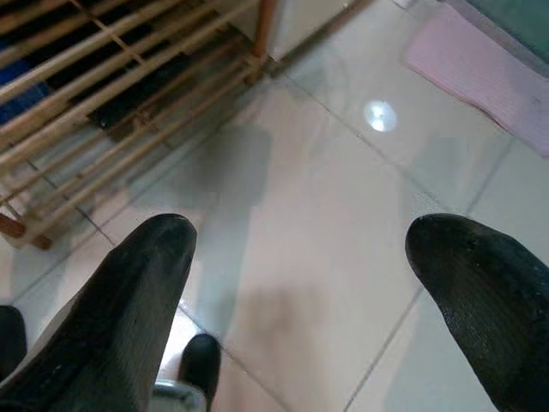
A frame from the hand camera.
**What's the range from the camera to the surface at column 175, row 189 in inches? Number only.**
27.5

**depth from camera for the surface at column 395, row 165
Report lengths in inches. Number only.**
32.2

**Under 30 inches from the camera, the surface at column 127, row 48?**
Yes

